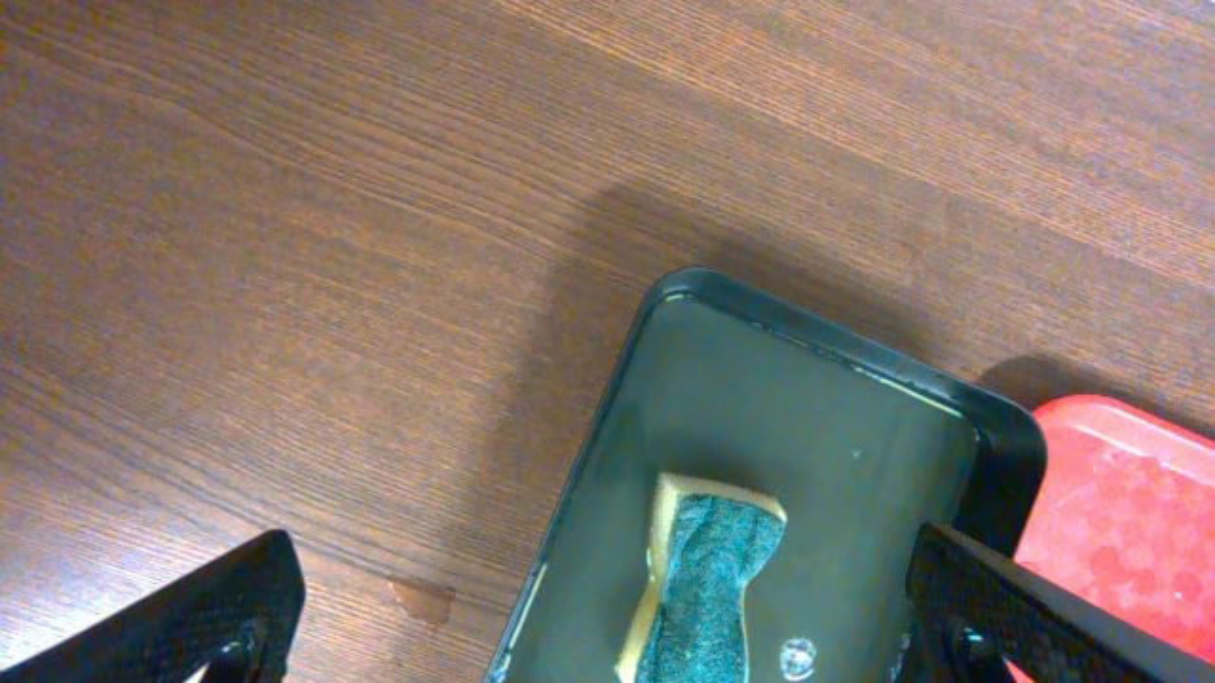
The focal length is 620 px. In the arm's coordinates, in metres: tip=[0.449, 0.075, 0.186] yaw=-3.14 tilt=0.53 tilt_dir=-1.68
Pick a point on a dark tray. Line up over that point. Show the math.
Dark tray: pixel (762, 401)
Going straight down, the gripper lands at: (580, 444)
Error right in the picture ≈ 0.086 m
Error up in the picture ≈ 0.021 m
Picture right, in the arm's axes = (cos(yaw), sin(yaw)) = (cos(-3.14), sin(-3.14)) = (-1.000, -0.002)
Picture up, in the arm's axes = (-sin(yaw), cos(yaw)) = (0.002, -1.000)
Move = error right · picture right + error up · picture up = 0.086 · (-1.000, -0.002) + 0.021 · (0.002, -1.000) = (-0.086, -0.021) m
Goal = tip + move = (0.449, 0.075) + (-0.086, -0.021) = (0.363, 0.054) m
Distance to move = √((-0.086)² + (-0.021)²) = 0.089 m
Lined up before moving (within 0.02 m)? 0.089 ≥ 0.02, so no
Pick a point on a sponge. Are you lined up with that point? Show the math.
Sponge: pixel (718, 522)
Going straight down, the gripper lands at: (580, 444)
Error right in the picture ≈ 0.058 m
Error up in the picture ≈ -0.030 m
Picture right, in the arm's axes = (cos(yaw), sin(yaw)) = (cos(-3.14), sin(-3.14)) = (-1.000, -0.002)
Picture up, in the arm's axes = (-sin(yaw), cos(yaw)) = (0.002, -1.000)
Move = error right · picture right + error up · picture up = 0.058 · (-1.000, -0.002) + (-0.030) · (0.002, -1.000) = (-0.058, 0.030) m
Goal = tip + move = (0.449, 0.075) + (-0.058, 0.030) = (0.391, 0.105) m
Distance to move = √((-0.058)² + 0.030²) = 0.065 m
Lined up (within 0.02 m)? 0.065 ≥ 0.02, so no
